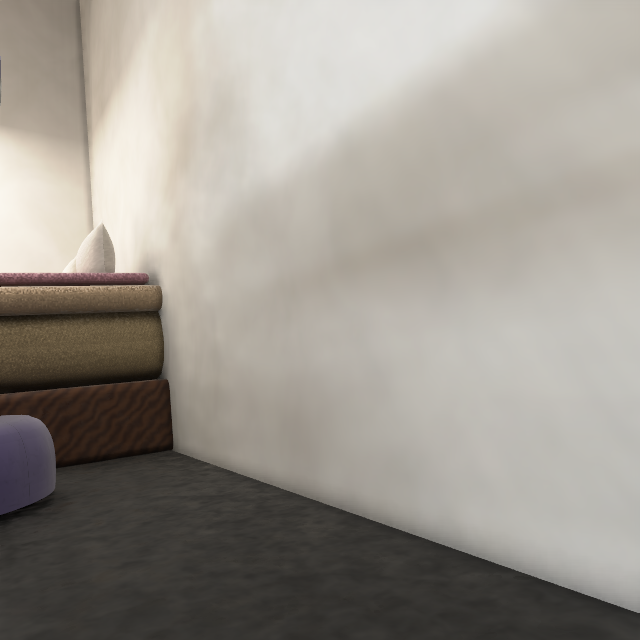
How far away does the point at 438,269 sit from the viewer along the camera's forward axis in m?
0.800

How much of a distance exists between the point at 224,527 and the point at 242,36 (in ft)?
3.561

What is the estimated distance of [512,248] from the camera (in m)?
0.687

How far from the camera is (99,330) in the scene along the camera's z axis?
1928 millimetres

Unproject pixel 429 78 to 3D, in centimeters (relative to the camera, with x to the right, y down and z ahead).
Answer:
(15.4, -33.9, 79.9)

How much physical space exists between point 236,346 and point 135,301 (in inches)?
27.14

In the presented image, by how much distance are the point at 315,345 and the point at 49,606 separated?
1.962 ft

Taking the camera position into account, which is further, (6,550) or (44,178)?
(44,178)

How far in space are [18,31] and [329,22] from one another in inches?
110.96

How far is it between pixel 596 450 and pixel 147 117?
1.964m

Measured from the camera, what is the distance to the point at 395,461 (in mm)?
902

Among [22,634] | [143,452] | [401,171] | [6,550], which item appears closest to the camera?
[22,634]

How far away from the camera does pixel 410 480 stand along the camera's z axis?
0.872 meters

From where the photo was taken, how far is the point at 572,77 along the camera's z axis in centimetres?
60.9

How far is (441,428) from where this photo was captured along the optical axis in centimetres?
80.8

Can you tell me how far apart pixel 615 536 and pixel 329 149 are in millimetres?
751

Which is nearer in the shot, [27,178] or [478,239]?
[478,239]

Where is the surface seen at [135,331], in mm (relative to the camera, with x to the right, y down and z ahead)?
(-644, 40, 1985)

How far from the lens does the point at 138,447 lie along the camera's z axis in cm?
191.7

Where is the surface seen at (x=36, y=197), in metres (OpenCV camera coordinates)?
(-1.509, -0.652, 3.028)

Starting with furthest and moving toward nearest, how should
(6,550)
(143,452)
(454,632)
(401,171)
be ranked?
(143,452)
(6,550)
(401,171)
(454,632)

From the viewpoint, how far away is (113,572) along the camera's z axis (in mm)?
819

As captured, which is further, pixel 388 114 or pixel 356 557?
pixel 388 114
